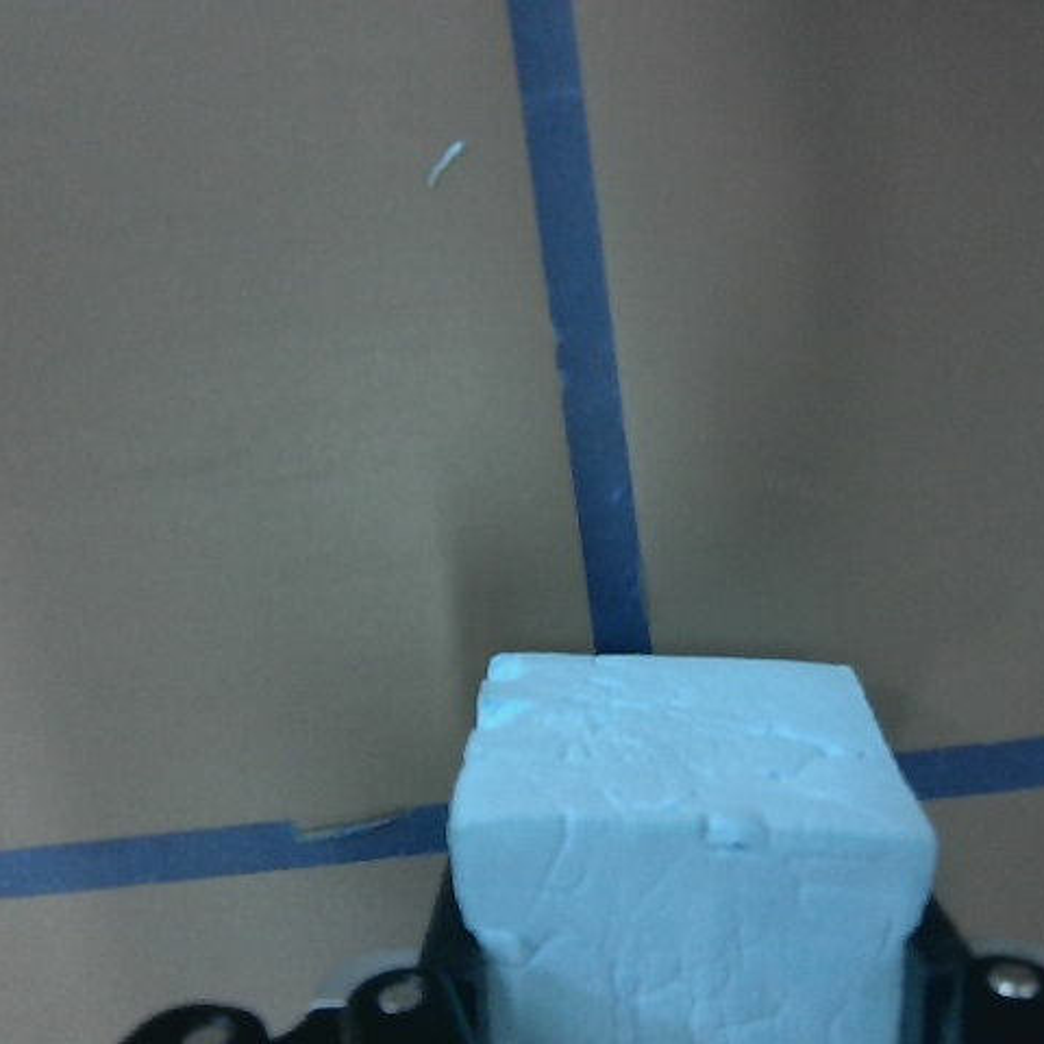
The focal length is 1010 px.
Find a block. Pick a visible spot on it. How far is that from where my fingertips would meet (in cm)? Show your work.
Where the fingertips would meet: at (671, 887), depth ≈ 16.0 cm
Block: at (690, 838), depth ≈ 12.1 cm
Forward = object depth - fingertip depth = 12.1 - 16.0 = -3.9 cm
Right of the fingertips ≈ -0.1 cm
Down from the fingertips ≈ -2.0 cm
Straight-line distance = sqrt(forward^2 + right^2 + down^2) = sqrt((-3.9)^2 + (-0.1)^2 + (-2.0)^2) = 4.4 cm
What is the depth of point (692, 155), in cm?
16.0
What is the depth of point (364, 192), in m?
0.16
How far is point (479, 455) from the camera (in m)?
0.17
